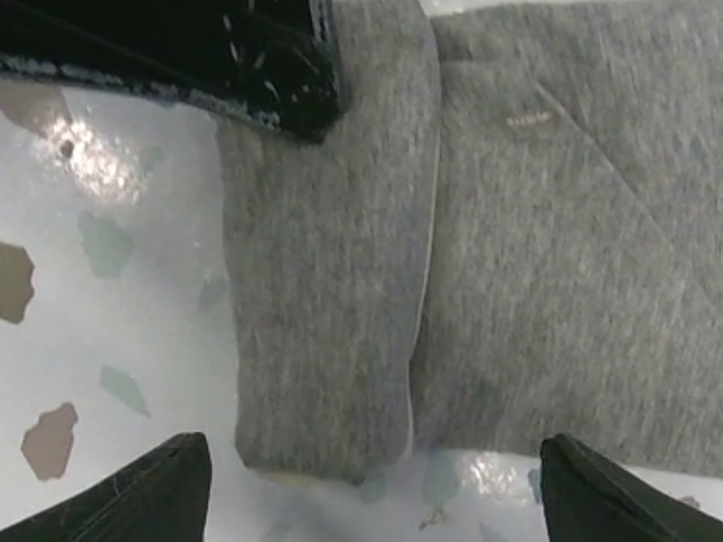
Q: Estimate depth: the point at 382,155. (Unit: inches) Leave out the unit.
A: 6.1
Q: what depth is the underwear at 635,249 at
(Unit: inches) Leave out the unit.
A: 6.6
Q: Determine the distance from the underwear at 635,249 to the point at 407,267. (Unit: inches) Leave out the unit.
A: 2.0
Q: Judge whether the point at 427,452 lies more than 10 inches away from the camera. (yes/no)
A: No
